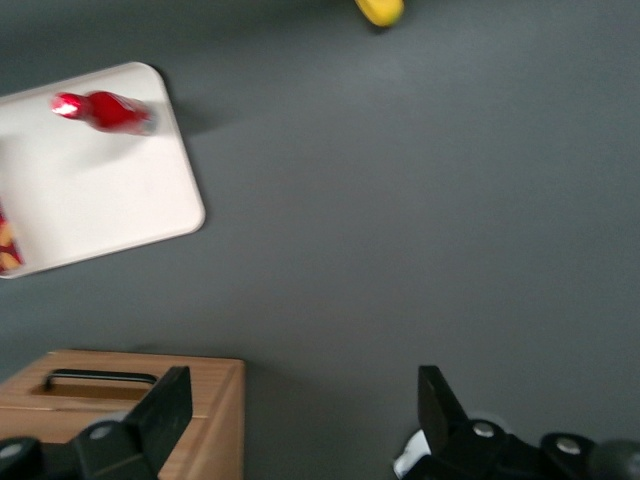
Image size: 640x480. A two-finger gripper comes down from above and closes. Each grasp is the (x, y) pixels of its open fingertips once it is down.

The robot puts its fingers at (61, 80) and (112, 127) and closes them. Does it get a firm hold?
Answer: Yes

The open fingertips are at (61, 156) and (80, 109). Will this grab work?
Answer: No

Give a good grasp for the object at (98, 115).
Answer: [[88, 132], [93, 88]]

